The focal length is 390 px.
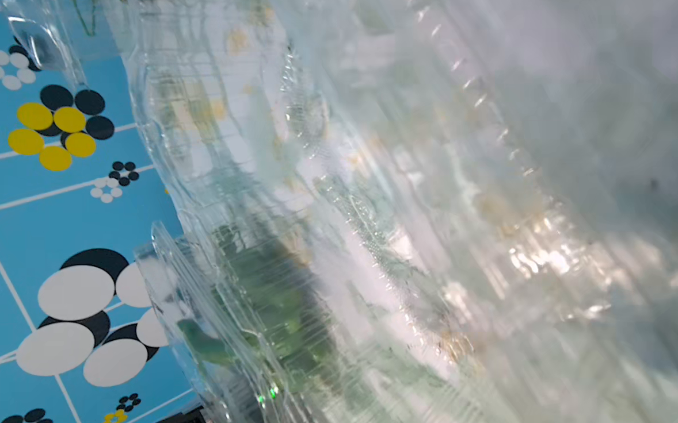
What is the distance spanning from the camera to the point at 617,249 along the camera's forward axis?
0.081 m

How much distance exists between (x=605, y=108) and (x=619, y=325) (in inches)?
2.00

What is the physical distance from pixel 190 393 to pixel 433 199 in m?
0.739

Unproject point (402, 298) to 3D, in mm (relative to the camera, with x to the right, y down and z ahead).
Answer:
(28, 35, 161)

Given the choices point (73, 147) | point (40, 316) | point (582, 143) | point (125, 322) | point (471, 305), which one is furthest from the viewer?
point (125, 322)

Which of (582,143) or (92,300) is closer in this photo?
(582,143)

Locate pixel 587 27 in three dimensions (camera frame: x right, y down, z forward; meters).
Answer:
(0.052, -0.036, 0.074)

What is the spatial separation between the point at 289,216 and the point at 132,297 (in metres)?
0.501

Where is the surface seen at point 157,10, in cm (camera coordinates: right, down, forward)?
(-11.3, -12.0, 28.7)

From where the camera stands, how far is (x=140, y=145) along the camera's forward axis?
1.878ft

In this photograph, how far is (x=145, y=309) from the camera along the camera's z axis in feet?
2.116

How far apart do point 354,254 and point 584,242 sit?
0.357ft

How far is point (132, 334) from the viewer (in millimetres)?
650

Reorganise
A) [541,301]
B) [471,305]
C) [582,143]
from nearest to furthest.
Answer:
1. [582,143]
2. [541,301]
3. [471,305]

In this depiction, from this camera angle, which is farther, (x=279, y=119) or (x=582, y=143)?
(x=279, y=119)

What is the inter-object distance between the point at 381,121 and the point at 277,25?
0.227ft

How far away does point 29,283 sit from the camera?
564mm

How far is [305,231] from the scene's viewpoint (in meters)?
0.216

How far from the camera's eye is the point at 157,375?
692 millimetres

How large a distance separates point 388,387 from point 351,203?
0.097m

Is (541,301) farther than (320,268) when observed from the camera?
No

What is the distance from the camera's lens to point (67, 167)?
544mm

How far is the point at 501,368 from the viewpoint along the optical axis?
124 mm
